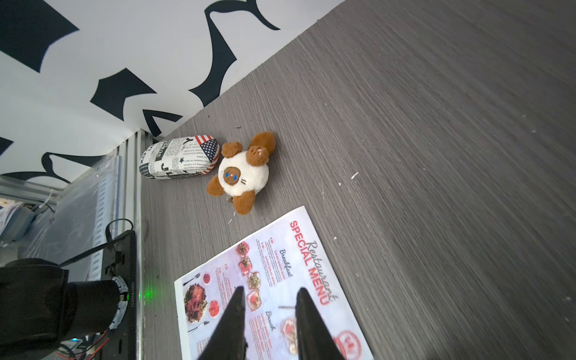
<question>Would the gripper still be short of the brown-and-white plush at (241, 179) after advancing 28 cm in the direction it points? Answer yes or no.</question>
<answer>no</answer>
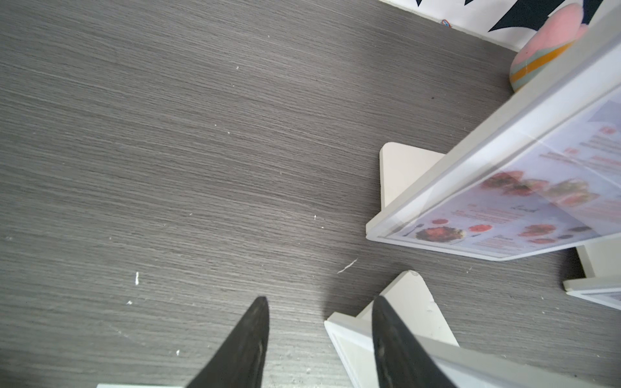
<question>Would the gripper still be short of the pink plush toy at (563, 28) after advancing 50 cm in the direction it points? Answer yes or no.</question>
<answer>no</answer>
